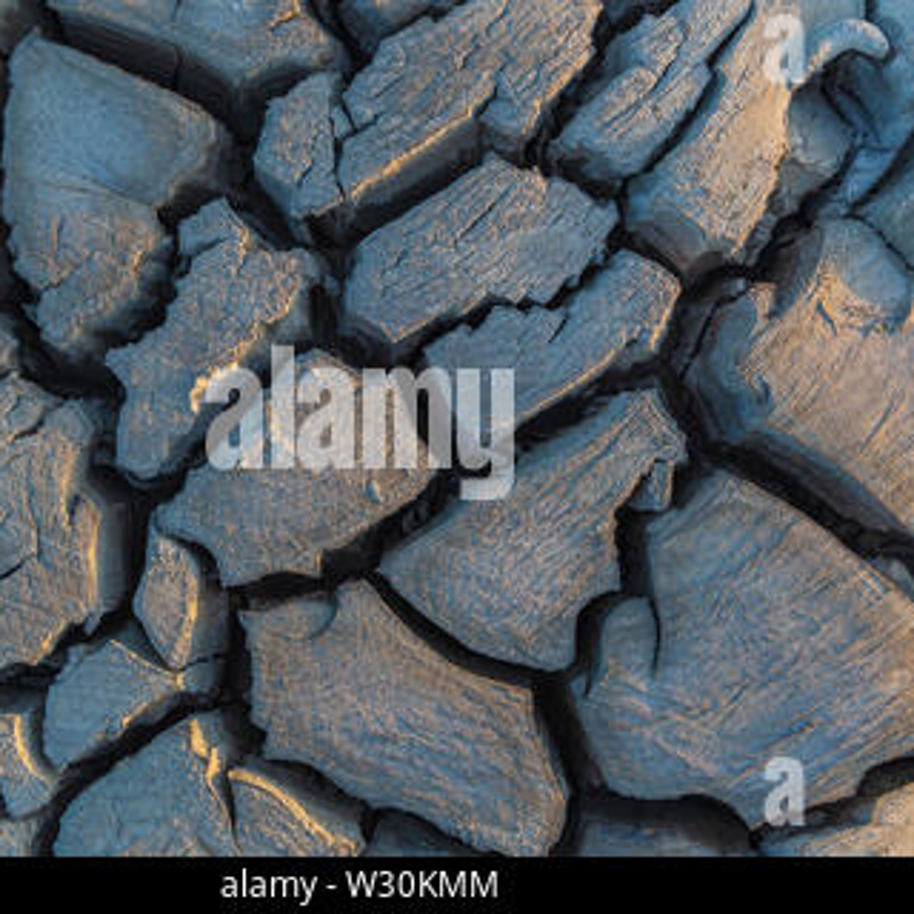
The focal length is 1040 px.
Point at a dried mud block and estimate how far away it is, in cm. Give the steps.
Position in the image: (98, 189)
Edges: (95, 361), (98, 61)
Size in the image = √((98 - 95)² + (361 - 61)²) = 300 px
True size ≈ 15.0 cm
Distance from the camera = focal length × true size / size in the image = 1040 × 15.0 / 300 = 52.0 cm
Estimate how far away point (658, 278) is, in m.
0.498
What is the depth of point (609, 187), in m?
0.511
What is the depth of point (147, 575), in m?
0.498
